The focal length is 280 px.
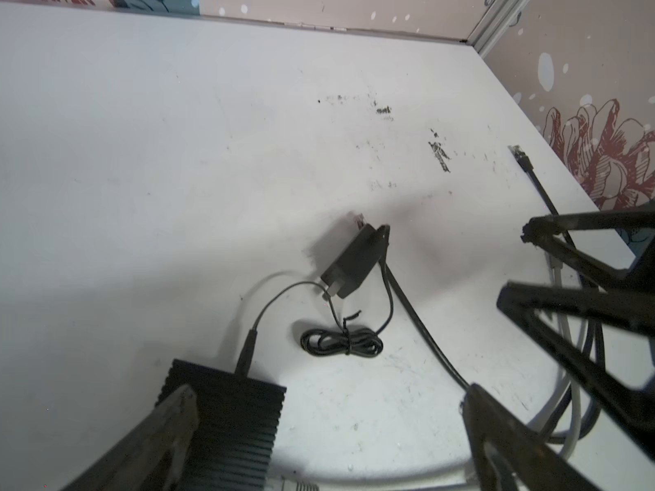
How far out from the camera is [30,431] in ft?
0.460

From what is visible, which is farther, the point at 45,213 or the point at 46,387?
the point at 45,213

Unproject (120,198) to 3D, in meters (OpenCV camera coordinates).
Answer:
(-0.151, -0.032, 0.200)

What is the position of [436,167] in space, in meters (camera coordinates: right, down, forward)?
(0.138, -0.093, 0.348)

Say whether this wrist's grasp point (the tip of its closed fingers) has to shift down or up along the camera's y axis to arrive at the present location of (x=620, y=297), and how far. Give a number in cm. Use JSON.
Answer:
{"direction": "up", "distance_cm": 2.9}

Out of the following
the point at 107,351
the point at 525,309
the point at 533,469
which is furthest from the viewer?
the point at 107,351

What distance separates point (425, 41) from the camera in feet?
1.749

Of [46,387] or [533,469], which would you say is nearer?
[533,469]

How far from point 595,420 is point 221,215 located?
1.271 feet

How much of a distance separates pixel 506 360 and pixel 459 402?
2.84 inches

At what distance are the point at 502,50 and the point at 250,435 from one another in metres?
0.760

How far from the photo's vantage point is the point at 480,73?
1.683 ft

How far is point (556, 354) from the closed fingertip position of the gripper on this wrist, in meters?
0.115

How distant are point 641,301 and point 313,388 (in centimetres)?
17.3

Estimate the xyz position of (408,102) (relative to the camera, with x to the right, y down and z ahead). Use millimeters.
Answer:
(115, -191, 388)

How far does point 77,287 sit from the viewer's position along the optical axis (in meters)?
0.170

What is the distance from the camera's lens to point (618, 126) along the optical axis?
0.461 metres

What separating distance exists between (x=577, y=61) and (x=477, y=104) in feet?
0.685

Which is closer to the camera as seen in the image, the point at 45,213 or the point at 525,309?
the point at 525,309

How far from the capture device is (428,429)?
21.1 centimetres

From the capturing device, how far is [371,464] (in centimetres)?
18.8

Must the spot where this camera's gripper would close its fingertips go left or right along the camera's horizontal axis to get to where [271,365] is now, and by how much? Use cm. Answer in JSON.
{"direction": "left", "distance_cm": 3.8}

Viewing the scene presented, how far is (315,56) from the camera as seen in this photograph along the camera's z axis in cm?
35.4

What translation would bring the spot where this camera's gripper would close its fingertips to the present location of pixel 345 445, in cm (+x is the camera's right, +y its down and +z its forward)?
(1.3, 7.6, 9.2)

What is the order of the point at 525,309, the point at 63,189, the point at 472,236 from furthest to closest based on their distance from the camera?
the point at 472,236 → the point at 63,189 → the point at 525,309

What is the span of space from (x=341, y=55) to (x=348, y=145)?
0.506ft

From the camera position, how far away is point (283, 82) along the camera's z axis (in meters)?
0.312
